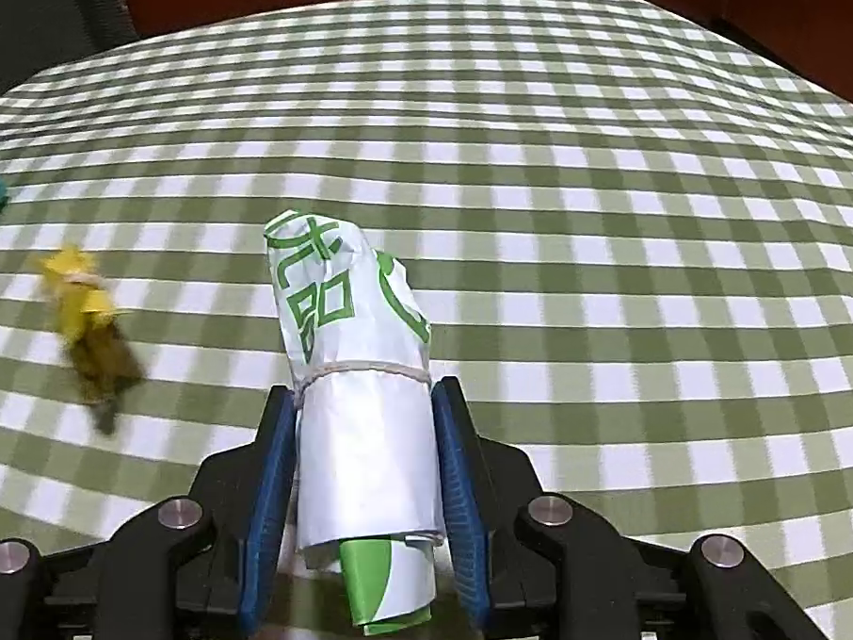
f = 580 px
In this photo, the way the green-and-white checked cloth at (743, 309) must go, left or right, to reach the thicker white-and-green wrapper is left.
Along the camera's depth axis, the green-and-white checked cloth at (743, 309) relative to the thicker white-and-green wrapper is farther.
